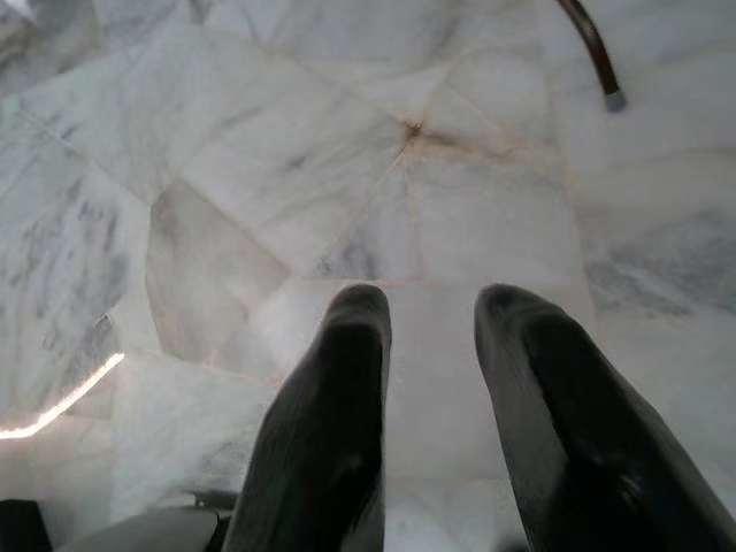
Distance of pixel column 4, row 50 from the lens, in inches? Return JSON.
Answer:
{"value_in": 49.9}
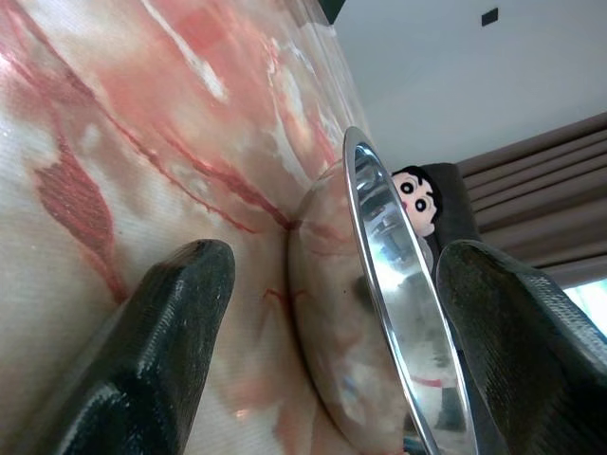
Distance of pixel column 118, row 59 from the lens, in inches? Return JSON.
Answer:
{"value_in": 4.6}
